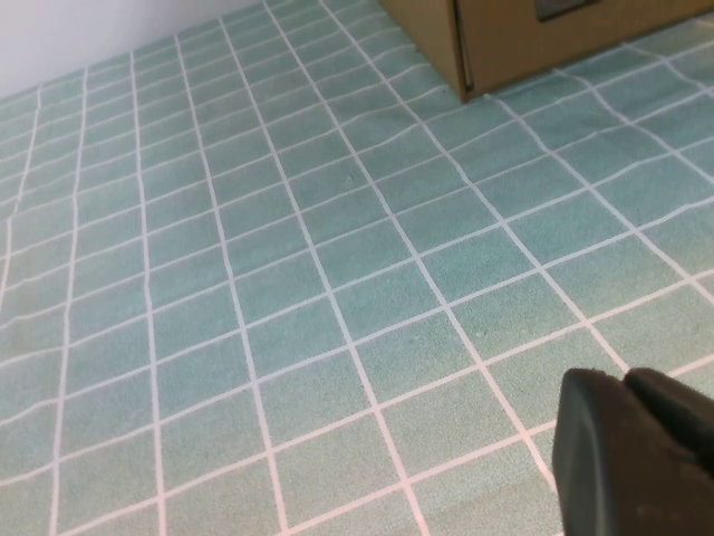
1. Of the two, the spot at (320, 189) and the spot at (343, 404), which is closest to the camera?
spot at (343, 404)
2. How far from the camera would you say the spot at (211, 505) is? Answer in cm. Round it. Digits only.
29
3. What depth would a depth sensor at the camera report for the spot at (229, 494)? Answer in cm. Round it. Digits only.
30
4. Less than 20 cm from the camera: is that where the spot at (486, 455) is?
nope
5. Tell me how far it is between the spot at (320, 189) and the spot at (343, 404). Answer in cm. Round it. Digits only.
19
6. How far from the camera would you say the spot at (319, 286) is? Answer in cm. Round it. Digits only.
38
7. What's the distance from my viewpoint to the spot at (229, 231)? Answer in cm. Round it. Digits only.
45
